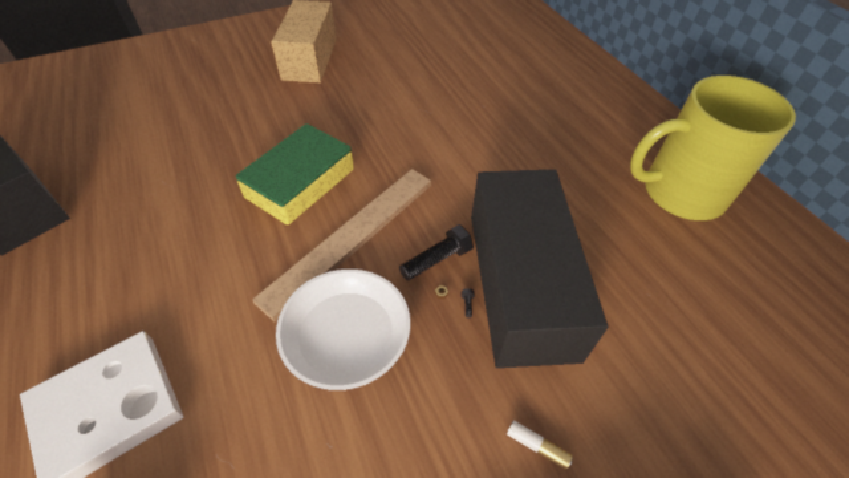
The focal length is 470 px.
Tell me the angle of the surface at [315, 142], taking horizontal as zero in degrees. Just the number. 0
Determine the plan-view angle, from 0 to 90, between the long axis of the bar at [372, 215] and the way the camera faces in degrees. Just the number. 39
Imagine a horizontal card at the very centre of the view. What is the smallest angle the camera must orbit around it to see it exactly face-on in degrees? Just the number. 38
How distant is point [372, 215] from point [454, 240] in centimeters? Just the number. 8
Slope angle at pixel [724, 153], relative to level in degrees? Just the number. 90
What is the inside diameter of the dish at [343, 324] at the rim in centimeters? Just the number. 10
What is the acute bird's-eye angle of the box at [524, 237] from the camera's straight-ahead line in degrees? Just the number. 5
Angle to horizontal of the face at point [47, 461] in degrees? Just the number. 0
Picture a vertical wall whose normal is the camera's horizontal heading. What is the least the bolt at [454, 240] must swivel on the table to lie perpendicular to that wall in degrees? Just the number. 53
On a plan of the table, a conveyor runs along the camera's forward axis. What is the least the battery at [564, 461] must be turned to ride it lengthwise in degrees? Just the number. 60
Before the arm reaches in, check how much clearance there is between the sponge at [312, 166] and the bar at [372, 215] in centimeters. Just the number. 4
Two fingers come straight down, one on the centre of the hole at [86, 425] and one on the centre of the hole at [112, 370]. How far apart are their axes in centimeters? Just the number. 4
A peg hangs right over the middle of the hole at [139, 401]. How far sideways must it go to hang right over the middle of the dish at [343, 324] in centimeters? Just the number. 15
